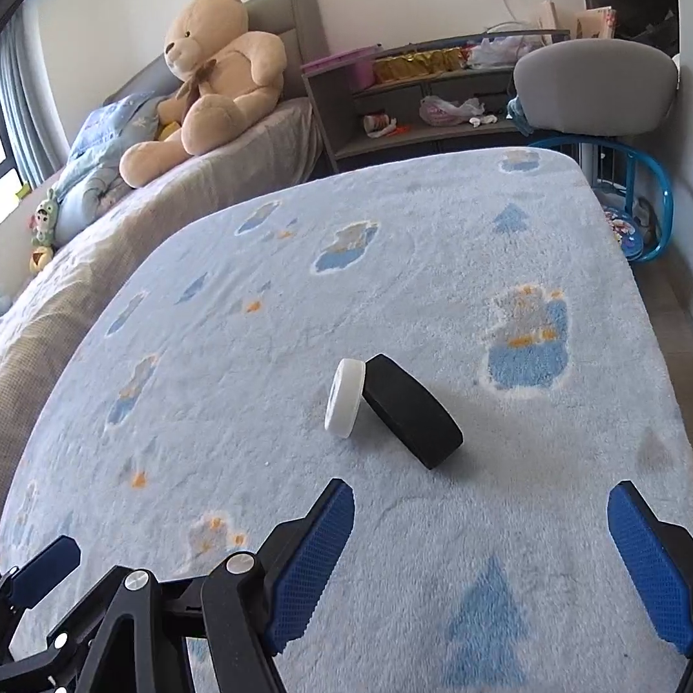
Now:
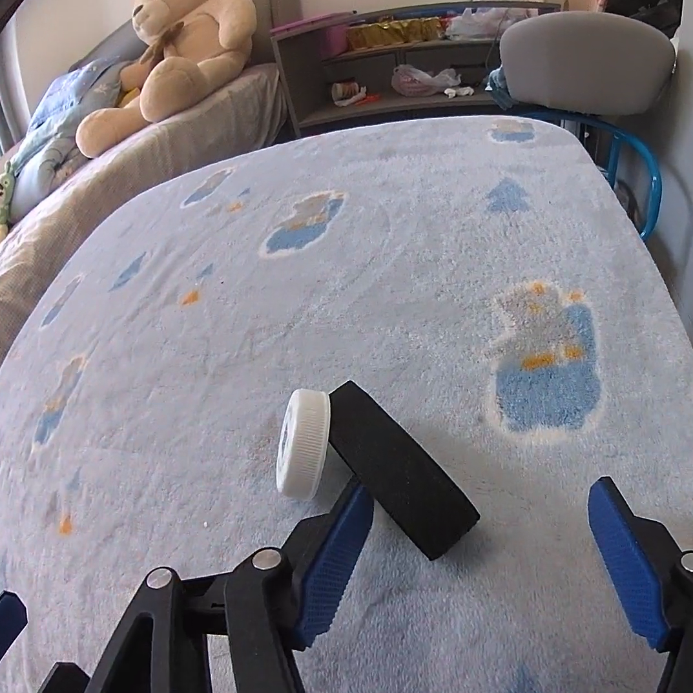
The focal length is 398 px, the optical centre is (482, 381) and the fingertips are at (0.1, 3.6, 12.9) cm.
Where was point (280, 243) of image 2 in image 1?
[327, 264]
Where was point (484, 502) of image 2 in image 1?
[473, 437]
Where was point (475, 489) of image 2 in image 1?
[468, 429]
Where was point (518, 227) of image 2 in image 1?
[517, 243]
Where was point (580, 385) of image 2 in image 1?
[552, 357]
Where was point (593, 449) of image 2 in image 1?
[557, 402]
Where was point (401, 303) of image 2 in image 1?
[421, 305]
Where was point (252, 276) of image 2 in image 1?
[304, 289]
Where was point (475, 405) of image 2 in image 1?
[472, 373]
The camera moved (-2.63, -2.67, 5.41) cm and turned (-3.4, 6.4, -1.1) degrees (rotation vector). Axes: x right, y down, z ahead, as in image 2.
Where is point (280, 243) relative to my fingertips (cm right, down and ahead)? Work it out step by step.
Match in image 1: (327, 264)
Lens distortion: too large to triangulate
Depth by eye ≈ 23.8 cm
Right of the camera ≈ -13.9 cm
Down from the camera ≈ -9.5 cm
From the fingertips = (right, down, depth) - fingertips = (-13.9, -9.5, 23.8) - (0.1, 3.6, 12.9) = (-14.0, -13.1, 10.9) cm
Would the fingertips close on that exact spot? no
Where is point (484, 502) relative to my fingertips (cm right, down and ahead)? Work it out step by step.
Match in image 1: (473, 437)
Lens distortion: small
Corrected for the turn = (473, 437) rotated by (3.4, -6.4, 1.1) degrees = (428, 413)
Disparity in y = 413 - 502 = -89 px
Pixels from centre = 413 - 381 = 32 px
Depth = (focal length * move down - pixels from centre * move ahead) / disparity = (398 * (-2.67) - 32 * 5.41) / (-89) = (-1062.66 - 173.12) / (-89) = -1235.78 / (-89) = 13.9 cm
Right of the camera = (x - centre x) * depth / focal length = (484 - 482) * 13.9 / 398 = 0.1 cm
Down from the camera = (y - centre y) * depth / focal length = (502 - 381) * 13.9 / 398 = 4.2 cm
From the fingertips = (right, down, depth) - fingertips = (0.1, 4.2, 13.9) - (0.1, 3.6, 12.9) = (0.0, 0.6, 1.0) cm
Would the fingertips close on that exact spot? maybe
